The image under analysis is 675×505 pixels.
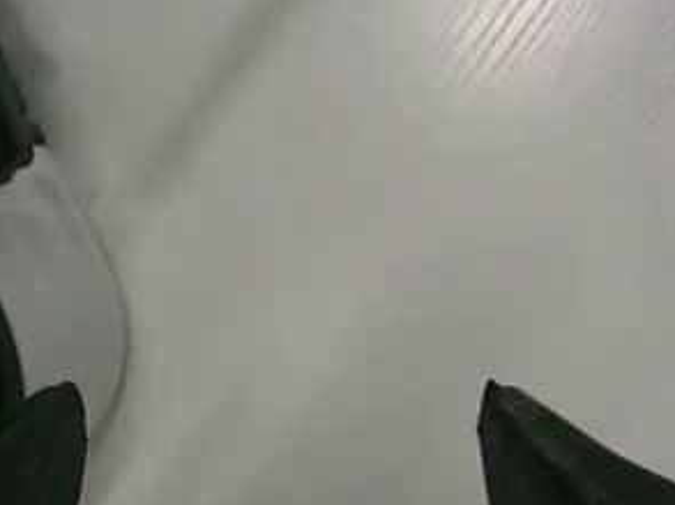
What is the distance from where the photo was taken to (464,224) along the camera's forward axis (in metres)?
0.30

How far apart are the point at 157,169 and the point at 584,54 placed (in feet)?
0.48

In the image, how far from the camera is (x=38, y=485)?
0.12 meters

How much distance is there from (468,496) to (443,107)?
0.434ft

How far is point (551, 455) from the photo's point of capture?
10.7cm

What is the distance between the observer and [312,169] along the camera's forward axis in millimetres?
306

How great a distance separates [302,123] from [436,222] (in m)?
0.06

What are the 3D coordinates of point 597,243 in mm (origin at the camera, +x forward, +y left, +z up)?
(294, -84, 3)

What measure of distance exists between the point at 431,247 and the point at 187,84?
0.10 meters

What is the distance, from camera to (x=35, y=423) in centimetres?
12.4

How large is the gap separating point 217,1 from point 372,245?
97mm

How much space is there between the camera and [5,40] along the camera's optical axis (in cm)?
31.7

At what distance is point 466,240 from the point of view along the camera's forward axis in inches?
11.83

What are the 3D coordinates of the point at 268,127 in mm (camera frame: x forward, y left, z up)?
(306, 23, 42)

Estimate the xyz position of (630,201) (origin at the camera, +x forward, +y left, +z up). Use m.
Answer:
(0.292, -0.094, 0.016)

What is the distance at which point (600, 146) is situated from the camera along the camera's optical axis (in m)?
0.29

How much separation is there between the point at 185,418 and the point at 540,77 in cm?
16.9

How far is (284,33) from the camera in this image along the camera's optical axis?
0.993 ft
